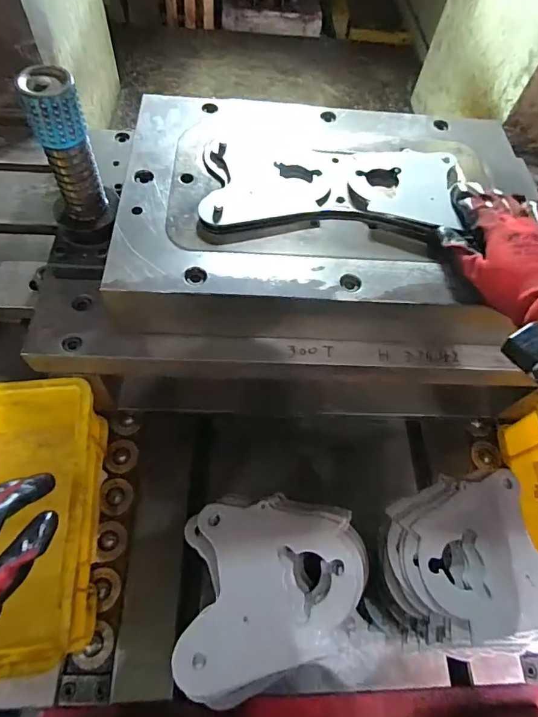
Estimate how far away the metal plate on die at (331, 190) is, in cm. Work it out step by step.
Edges: (206, 172), (463, 177)
Physical span ≈ 28.8 cm
Apparent span = sqrt((463 - 206)^2 + (177 - 172)^2) = 257 px
Focal length ≈ 450 px
Depth = focal length * physical span / apparent span = 450 * 28.8 / 257 = 50.4 cm
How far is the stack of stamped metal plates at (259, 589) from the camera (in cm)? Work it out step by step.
Edges: (221, 502), (221, 709)
Physical span ≈ 17.8 cm
Apparent span = 709 - 502 = 207 px
Depth = focal length * physical span / apparent span = 450 * 17.8 / 207 = 38.7 cm
